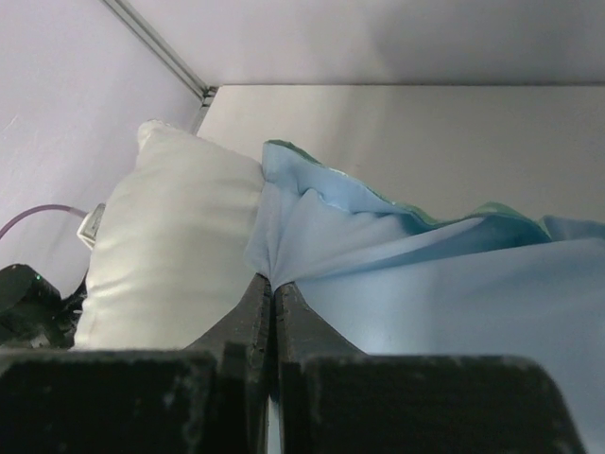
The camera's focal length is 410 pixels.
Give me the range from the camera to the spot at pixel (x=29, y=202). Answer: 767mm
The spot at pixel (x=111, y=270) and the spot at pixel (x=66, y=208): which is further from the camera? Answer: the spot at pixel (x=66, y=208)
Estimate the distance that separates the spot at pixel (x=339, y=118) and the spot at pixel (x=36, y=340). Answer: 631mm
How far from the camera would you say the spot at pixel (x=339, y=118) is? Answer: 811mm
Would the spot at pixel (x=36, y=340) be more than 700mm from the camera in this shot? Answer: no
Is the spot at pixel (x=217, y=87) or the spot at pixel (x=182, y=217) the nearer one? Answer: the spot at pixel (x=182, y=217)
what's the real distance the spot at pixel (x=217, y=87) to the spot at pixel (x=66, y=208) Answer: 473mm
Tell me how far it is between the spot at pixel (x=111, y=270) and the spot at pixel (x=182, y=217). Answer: 59mm
